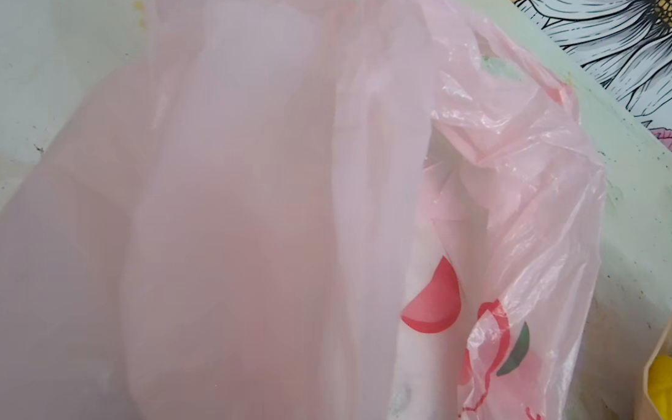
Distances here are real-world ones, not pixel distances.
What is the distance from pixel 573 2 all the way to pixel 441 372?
451mm

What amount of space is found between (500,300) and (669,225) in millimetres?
407

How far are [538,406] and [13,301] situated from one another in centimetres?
23.4

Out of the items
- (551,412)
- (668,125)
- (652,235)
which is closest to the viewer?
(551,412)

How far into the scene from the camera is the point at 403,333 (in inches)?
9.42

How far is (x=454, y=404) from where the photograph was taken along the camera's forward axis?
0.240m

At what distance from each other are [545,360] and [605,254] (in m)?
0.233

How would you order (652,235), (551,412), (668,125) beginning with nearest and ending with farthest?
(551,412) < (652,235) < (668,125)

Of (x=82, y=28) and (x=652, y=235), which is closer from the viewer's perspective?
(x=82, y=28)

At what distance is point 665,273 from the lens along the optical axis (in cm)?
44.4

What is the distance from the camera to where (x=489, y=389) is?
21.5cm

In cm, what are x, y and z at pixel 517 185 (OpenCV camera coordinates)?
(10.4, -1.3, 23.9)

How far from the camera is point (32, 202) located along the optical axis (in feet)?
0.550

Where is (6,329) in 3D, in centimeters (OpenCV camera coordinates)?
(-12.1, 4.1, 15.0)

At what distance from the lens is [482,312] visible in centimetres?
22.5

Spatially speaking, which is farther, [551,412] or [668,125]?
[668,125]

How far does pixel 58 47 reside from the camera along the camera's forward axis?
7.89 inches

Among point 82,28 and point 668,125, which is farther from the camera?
point 668,125

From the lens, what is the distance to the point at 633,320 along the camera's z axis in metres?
0.378

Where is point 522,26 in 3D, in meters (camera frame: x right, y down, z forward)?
(0.219, -0.202, 0.488)

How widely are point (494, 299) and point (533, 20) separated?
42.1 centimetres

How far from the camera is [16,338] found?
150mm

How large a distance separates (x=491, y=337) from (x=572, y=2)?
0.438m
